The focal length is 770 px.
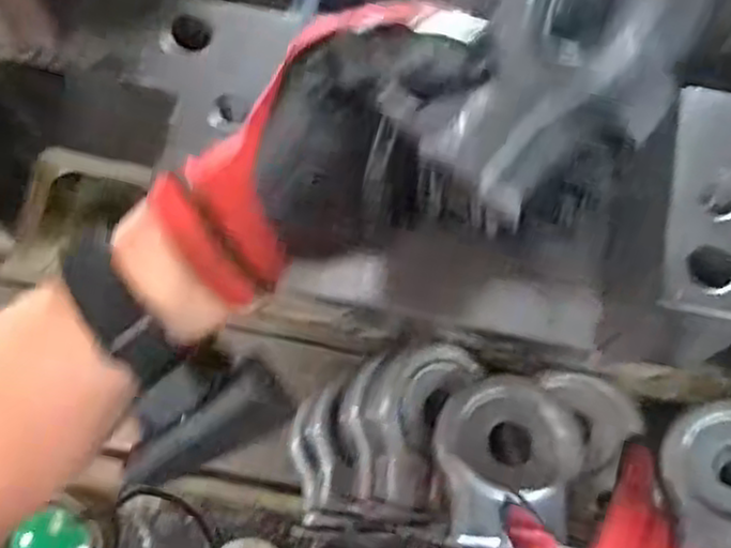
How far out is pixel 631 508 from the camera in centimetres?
43.4

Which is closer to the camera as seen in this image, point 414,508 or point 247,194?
point 247,194

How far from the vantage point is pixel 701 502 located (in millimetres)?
530

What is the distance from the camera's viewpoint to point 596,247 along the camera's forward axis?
0.501 m

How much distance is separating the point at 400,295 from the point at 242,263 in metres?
0.254

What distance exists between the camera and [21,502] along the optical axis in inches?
11.52

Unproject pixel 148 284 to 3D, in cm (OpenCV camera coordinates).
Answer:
(-8.4, 0.5, 29.6)

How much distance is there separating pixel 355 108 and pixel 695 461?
1.339 ft

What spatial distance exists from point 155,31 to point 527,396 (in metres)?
0.325

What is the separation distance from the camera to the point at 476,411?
1.722 feet

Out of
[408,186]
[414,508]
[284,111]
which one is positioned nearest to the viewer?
[284,111]

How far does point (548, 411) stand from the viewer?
20.48 inches

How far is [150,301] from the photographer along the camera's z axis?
29.6 centimetres

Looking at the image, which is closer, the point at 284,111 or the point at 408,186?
the point at 284,111

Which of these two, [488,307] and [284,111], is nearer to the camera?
[284,111]

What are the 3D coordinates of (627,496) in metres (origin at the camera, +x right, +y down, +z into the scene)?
(0.149, 0.129, 0.438)

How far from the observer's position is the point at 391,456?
20.22 inches

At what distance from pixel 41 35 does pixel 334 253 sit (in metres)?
0.138

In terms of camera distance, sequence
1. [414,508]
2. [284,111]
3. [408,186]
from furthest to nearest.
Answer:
[414,508]
[408,186]
[284,111]

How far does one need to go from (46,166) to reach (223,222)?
1.037 feet

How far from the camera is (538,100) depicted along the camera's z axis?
313 millimetres

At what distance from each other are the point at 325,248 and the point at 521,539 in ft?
0.714

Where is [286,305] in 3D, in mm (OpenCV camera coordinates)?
(-62, 27, 595)
